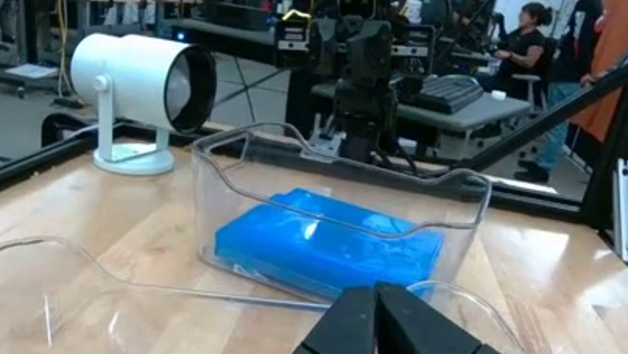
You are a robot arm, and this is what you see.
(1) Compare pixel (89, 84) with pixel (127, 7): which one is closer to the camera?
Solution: Of pixel (89, 84) and pixel (127, 7), the one in front from the camera's view is pixel (89, 84).
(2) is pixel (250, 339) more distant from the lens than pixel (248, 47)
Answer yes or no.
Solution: No
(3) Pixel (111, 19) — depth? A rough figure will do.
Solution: Measured from the camera, pixel (111, 19) is 413 cm away.
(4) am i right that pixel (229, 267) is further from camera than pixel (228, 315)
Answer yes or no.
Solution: Yes
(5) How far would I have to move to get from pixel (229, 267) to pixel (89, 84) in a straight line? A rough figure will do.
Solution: The direct distance between pixel (229, 267) and pixel (89, 84) works out to 32 cm.
